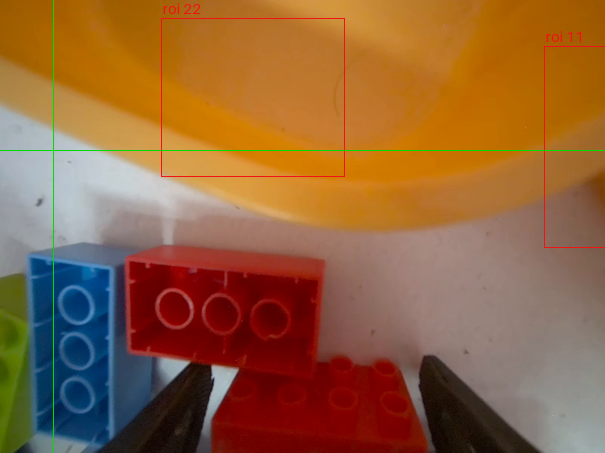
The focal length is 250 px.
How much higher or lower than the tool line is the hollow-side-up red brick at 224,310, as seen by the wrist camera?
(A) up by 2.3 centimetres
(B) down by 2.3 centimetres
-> (A)
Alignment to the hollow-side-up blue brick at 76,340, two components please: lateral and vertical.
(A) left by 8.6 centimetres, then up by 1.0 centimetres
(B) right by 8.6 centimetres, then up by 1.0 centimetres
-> (A)
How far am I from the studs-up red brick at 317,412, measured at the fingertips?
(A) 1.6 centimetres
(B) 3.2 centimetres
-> (A)
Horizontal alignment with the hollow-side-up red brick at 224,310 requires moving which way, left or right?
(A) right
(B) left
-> (B)
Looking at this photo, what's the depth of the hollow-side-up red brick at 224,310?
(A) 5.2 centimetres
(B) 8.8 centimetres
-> (B)
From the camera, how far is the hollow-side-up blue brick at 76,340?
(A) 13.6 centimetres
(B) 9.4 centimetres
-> (B)
